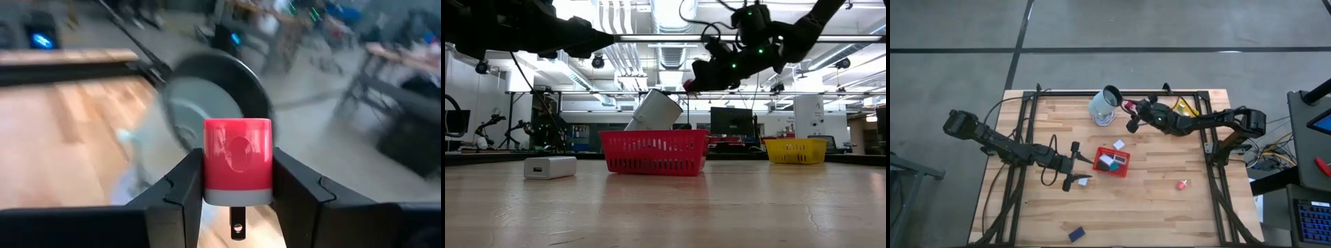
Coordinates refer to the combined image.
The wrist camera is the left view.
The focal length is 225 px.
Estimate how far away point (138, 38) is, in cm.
317.7
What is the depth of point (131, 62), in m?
0.574
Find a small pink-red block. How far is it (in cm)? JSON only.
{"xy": [237, 160], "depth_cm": 8.8}
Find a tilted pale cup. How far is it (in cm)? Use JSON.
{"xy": [206, 96], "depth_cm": 22.4}
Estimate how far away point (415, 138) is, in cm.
197.4
